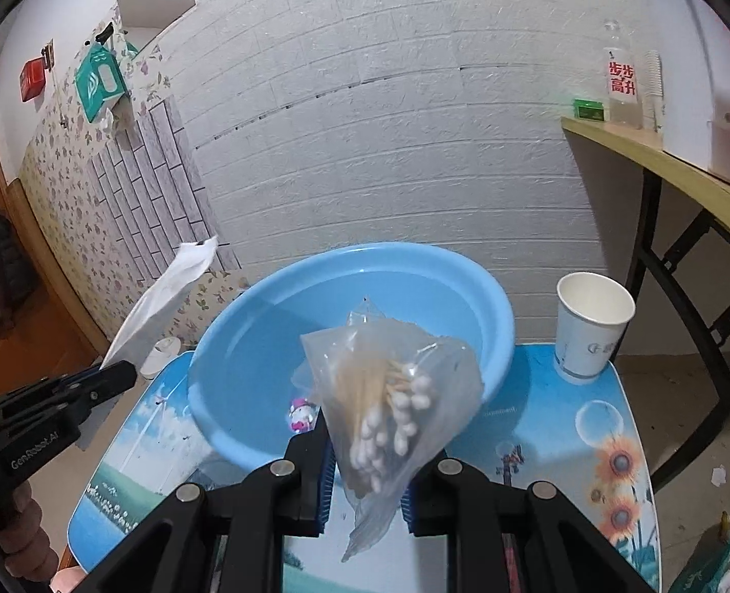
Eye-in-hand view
How far into the scene is the spot at (x=245, y=209), counting from the camera?
Answer:
Estimated at 79.8 cm.
Say the depth of the spot at (x=552, y=298).
Answer:
I'd estimate 71.0 cm.
Estimate depth: the spot at (x=371, y=488).
Answer:
7.4 cm or so.
I need to know which of the spot at (x=557, y=160) and the spot at (x=154, y=478) is farther from the camera.
Answer:
Looks like the spot at (x=557, y=160).
Let me know whether the spot at (x=620, y=293) is farther from the camera than 49 cm.
Answer:
no
Please determine how far apart the spot at (x=557, y=160) and the spot at (x=620, y=293) are.
Answer:
Approximately 45.7 cm.
